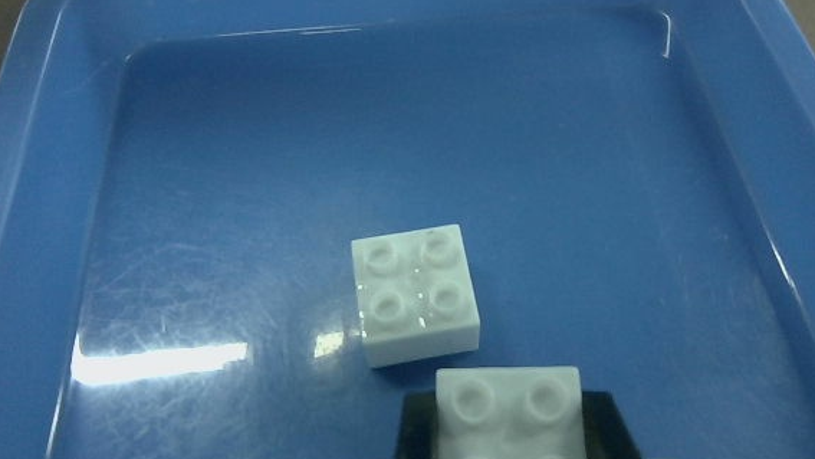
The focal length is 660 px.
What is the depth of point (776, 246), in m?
0.214
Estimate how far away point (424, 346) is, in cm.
18.4
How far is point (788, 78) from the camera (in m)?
0.217
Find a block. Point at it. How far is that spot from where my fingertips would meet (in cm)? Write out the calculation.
Where the fingertips would meet: at (509, 438), depth ≈ 16.0 cm
Block: at (416, 294), depth ≈ 18.4 cm
Ahead = object depth − fingertip depth = 18.4 − 16.0 = 2.4 cm
Right of the fingertips ≈ -2.4 cm
Down from the fingertips ≈ -3.1 cm
Distance = √(ahead² + right² + down²) = √(2.4² + (-2.4)² + (-3.1)²) = 4.6 cm
